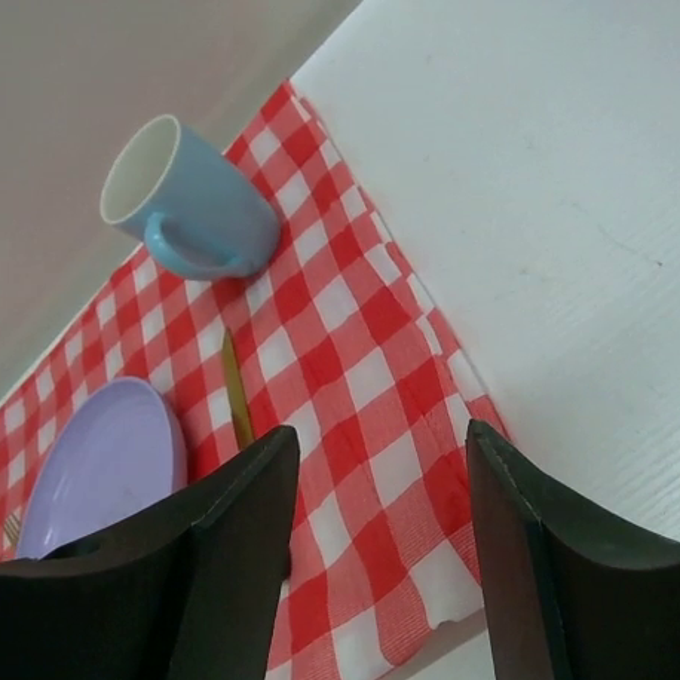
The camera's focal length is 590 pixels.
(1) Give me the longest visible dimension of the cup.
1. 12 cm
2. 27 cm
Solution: 1
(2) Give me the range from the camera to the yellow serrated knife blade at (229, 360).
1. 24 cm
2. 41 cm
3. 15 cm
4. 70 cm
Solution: 2
